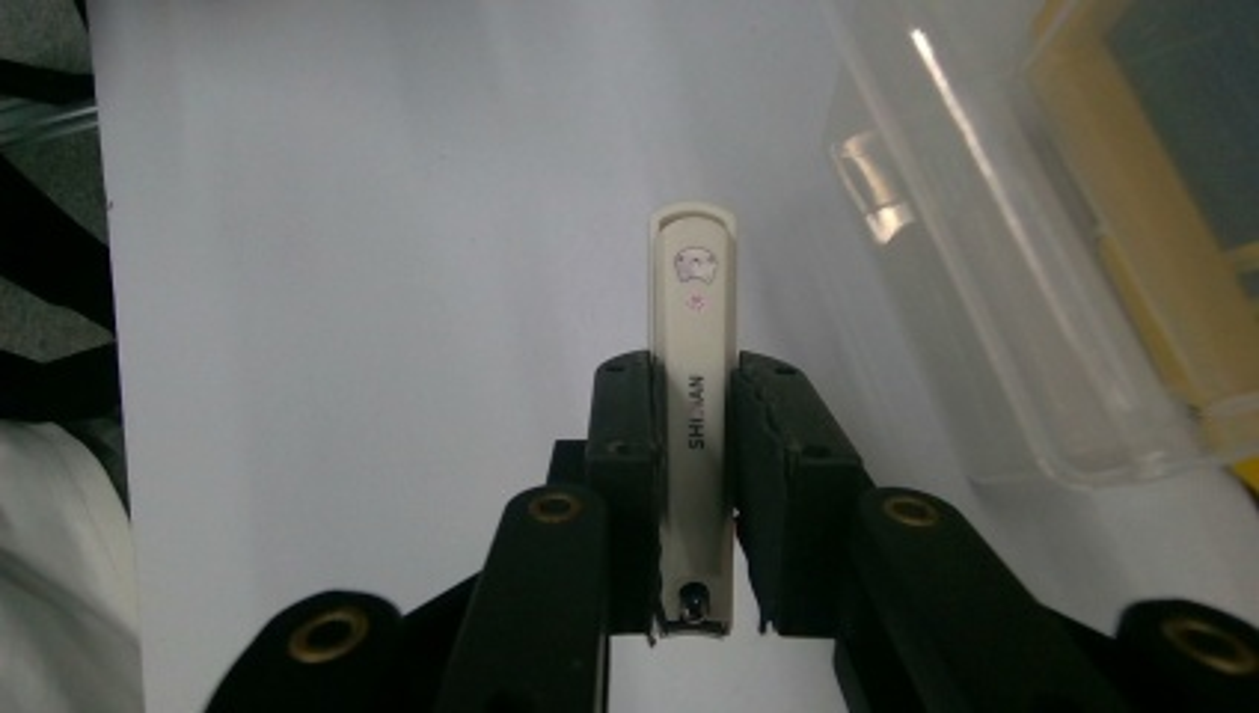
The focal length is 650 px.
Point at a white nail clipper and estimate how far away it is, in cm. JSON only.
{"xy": [693, 227], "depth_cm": 9.0}
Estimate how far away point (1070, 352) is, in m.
0.154
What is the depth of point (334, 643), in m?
0.055
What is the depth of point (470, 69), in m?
0.244
